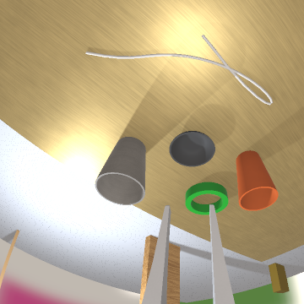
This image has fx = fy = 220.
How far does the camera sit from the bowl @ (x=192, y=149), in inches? It's roughly 16.0 inches from the lens.
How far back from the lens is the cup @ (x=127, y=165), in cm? The cup @ (x=127, y=165) sits about 34.5 centimeters away.
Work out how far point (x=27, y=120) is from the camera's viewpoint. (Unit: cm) 41.6 centimeters.
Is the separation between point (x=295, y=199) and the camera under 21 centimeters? No
